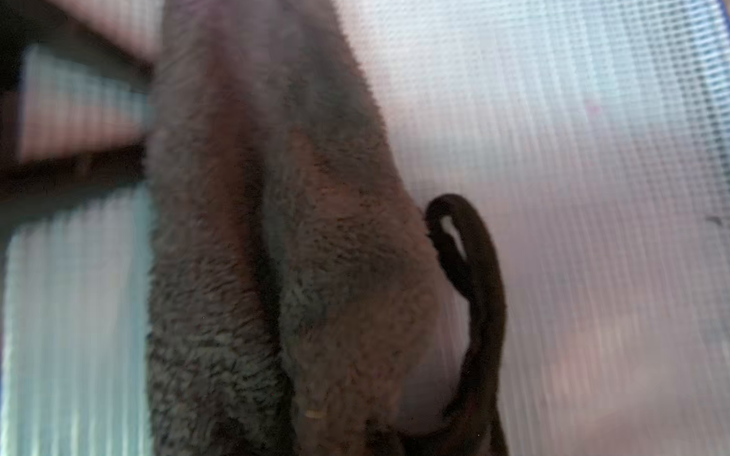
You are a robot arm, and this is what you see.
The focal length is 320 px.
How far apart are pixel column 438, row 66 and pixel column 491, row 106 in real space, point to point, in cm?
2.3
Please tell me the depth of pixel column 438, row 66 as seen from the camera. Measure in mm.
117
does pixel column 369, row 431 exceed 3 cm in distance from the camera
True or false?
true
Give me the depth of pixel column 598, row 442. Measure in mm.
115
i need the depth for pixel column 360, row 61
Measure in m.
0.114
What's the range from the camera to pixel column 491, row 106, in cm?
11.8
